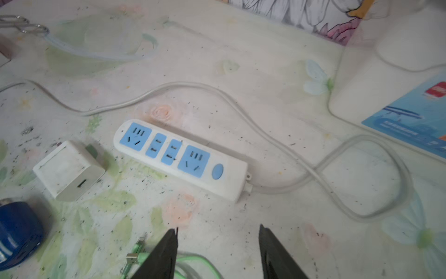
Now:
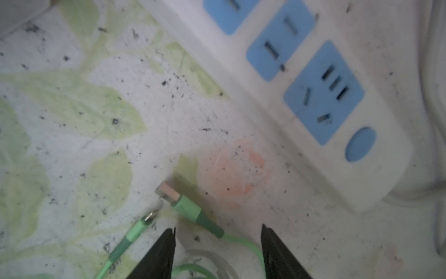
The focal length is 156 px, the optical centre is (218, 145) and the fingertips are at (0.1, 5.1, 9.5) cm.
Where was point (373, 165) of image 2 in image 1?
[227, 177]
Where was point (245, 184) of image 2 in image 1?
[187, 212]
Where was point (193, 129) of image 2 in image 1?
[157, 194]
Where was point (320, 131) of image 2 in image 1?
[196, 173]
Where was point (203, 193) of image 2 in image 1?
[166, 224]
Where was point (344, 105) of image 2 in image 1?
[203, 161]
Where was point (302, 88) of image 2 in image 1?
[184, 162]
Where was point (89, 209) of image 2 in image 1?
[114, 248]
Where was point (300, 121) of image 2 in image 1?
[186, 172]
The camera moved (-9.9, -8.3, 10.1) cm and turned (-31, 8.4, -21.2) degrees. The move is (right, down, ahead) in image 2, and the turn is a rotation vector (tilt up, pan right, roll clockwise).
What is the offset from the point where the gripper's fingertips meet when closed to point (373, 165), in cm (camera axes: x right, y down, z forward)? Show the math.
Match in image 1: (227, 177)
Lens distortion: small
Without the rotation = (227, 177) rotated by (31, -8.4, 21.2) degrees = (208, 89)
Parallax in x = 208 - 373 = -165 px
Pixels from centre = 208 - 218 = -10 px
Depth = (focal length * move right - pixels from centre * move ahead) / parallax = (156 * (-9.9) - (-10) * 10.1) / (-165) = (-1544.4 - (-101)) / (-165) = -1443.4 / (-165) = 8.7 cm
Right of the camera = (x - centre x) * depth / focal length = (373 - 218) * 8.7 / 156 = 8.6 cm
Down from the camera = (y - centre y) * depth / focal length = (165 - 145) * 8.7 / 156 = 1.1 cm
From the fingertips = (right, down, depth) - fingertips = (8.6, 1.1, 8.7) - (0.1, 5.1, 9.5) = (8.5, -4.0, -0.8) cm
Between the fingers? no
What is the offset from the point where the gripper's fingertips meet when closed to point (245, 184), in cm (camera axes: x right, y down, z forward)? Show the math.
Match in image 1: (187, 212)
Lens distortion: small
Without the rotation = (187, 212) rotated by (31, -8.4, 21.2) degrees = (158, 107)
Parallax in x = 158 - 245 = -87 px
Pixels from centre = 158 - 218 = -60 px
Depth = (focal length * move right - pixels from centre * move ahead) / parallax = (156 * (-9.9) - (-60) * 10.1) / (-87) = (-1544.4 - (-606)) / (-87) = -938.4 / (-87) = 10.8 cm
Right of the camera ~ 1.8 cm
Down from the camera ~ 2.5 cm
From the fingertips = (right, down, depth) - fingertips = (1.8, 2.5, 10.8) - (0.1, 5.1, 9.5) = (1.7, -2.6, 1.3) cm
Between the fingers? no
